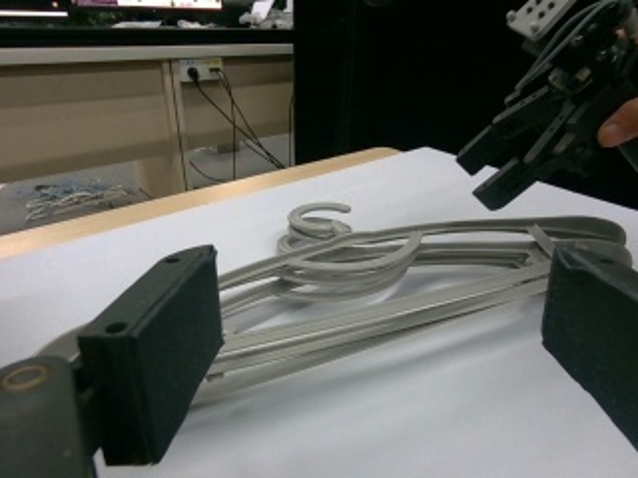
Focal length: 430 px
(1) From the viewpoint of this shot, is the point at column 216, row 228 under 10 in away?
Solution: no
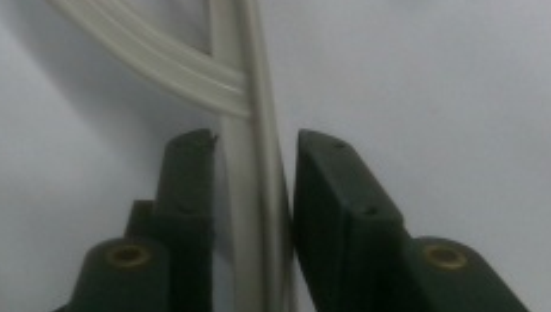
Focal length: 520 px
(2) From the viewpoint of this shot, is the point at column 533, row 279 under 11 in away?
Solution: yes
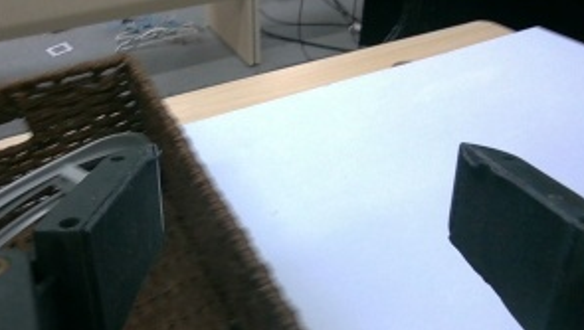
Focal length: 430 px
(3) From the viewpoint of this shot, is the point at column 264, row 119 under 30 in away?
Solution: yes
